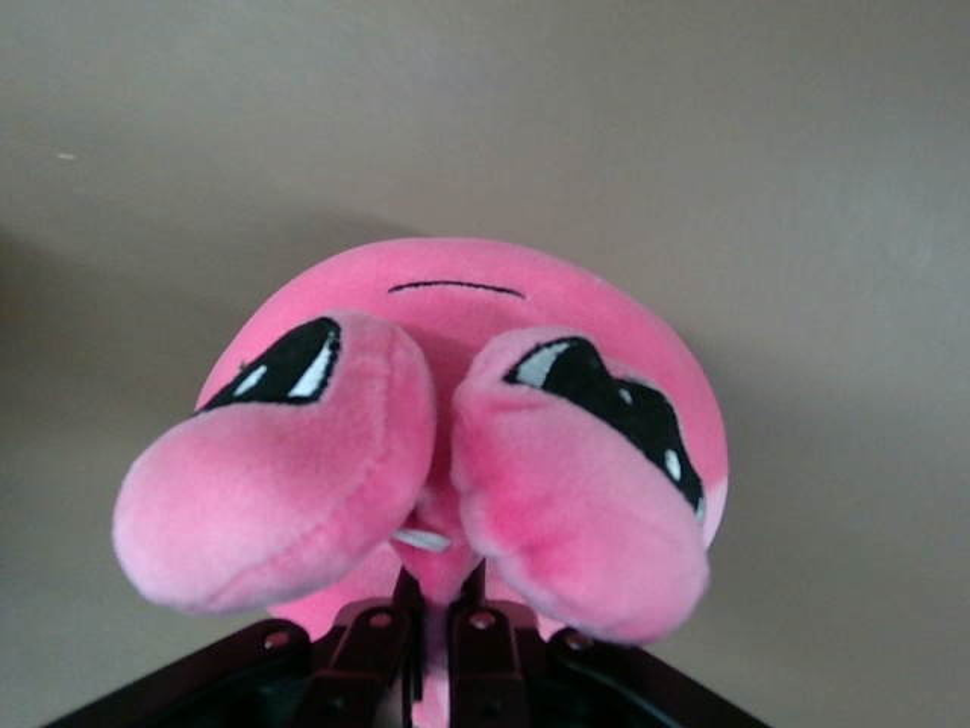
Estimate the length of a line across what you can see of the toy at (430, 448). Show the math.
Physical size ~ 18.5 cm
Endpoints: (201, 391), (719, 520)
Apparent size = sqrt((719 - 201)**2 + (520 - 391)**2) = 534 px
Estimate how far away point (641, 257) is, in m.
0.27
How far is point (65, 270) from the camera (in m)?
0.28
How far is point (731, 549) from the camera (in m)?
0.32
